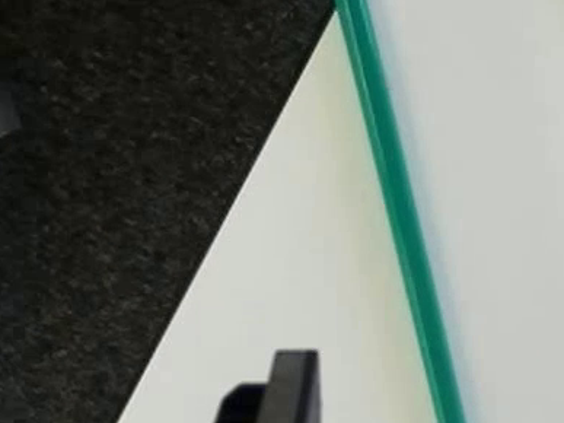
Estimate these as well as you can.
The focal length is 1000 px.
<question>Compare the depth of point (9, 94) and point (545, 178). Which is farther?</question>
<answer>point (9, 94)</answer>
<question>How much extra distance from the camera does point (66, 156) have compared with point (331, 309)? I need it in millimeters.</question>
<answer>752</answer>
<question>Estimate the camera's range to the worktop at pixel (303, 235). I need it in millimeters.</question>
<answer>311</answer>
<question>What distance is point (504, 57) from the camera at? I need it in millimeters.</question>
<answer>298</answer>
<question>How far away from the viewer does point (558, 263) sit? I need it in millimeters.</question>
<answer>310</answer>
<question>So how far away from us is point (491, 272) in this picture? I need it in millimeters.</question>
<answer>312</answer>
